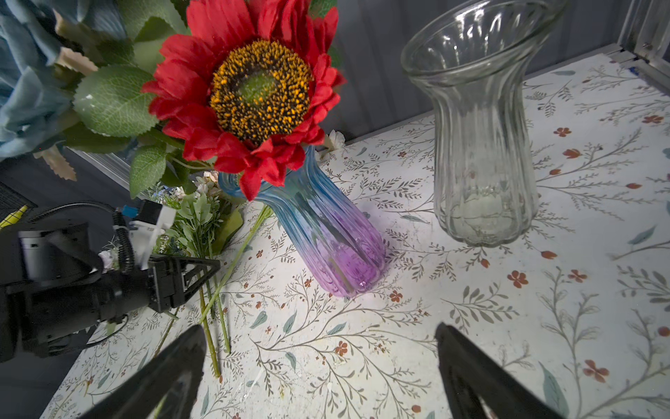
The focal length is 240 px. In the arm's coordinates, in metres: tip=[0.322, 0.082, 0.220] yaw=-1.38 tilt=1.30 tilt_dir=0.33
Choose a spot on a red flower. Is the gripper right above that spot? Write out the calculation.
Red flower: pixel (598, 373)
Where the gripper would land: (418, 408)
Gap right in the image: about 0.145 m
Gap up in the image: about 0.012 m
Image right, in the arm's axes = (cos(yaw), sin(yaw)) = (cos(-1.38), sin(-1.38)) = (0.190, -0.982)
Image up, in the arm's axes = (-sin(yaw), cos(yaw)) = (0.982, 0.190)
Move = gap right * image right + gap up * image up = 0.145 * (0.190, -0.982) + 0.012 * (0.982, 0.190) = (0.039, -0.140) m
Goal = tip + move = (0.322, 0.082) + (0.039, -0.140) = (0.361, -0.058) m
Distance to move = sqrt(0.039^2 + (-0.140)^2) = 0.145 m
Lined up (within 0.02 m)? 0.145 >= 0.02, so no
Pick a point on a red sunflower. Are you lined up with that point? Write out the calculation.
Red sunflower: pixel (247, 79)
Where the gripper would land: (418, 408)
Gap right in the image: about -0.003 m
Gap up in the image: about 0.092 m
Image right, in the arm's axes = (cos(yaw), sin(yaw)) = (cos(-1.38), sin(-1.38)) = (0.190, -0.982)
Image up, in the arm's axes = (-sin(yaw), cos(yaw)) = (0.982, 0.190)
Move = gap right * image right + gap up * image up = -0.003 * (0.190, -0.982) + 0.092 * (0.982, 0.190) = (0.090, 0.020) m
Goal = tip + move = (0.322, 0.082) + (0.090, 0.020) = (0.412, 0.102) m
Distance to move = sqrt(0.090^2 + 0.020^2) = 0.092 m
Lined up (within 0.02 m)? 0.092 >= 0.02, so no
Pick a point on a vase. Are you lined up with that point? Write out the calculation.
Vase: pixel (338, 243)
Where the gripper would land: (418, 408)
Gap right in the image: about -0.031 m
Gap up in the image: about 0.127 m
Image right, in the arm's axes = (cos(yaw), sin(yaw)) = (cos(-1.38), sin(-1.38)) = (0.190, -0.982)
Image up, in the arm's axes = (-sin(yaw), cos(yaw)) = (0.982, 0.190)
Move = gap right * image right + gap up * image up = -0.031 * (0.190, -0.982) + 0.127 * (0.982, 0.190) = (0.119, 0.055) m
Goal = tip + move = (0.322, 0.082) + (0.119, 0.055) = (0.441, 0.137) m
Distance to move = sqrt(0.119^2 + 0.055^2) = 0.131 m
Lined up (within 0.02 m)? 0.131 >= 0.02, so no
